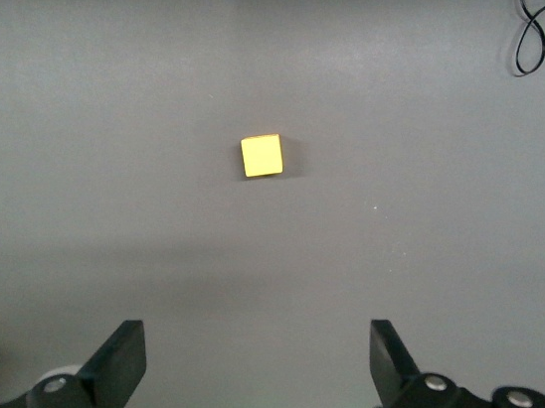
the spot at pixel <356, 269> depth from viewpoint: 59.8cm
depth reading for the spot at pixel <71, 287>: 62.1cm
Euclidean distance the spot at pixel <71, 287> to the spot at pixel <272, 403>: 38.6cm
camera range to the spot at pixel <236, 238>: 59.4cm
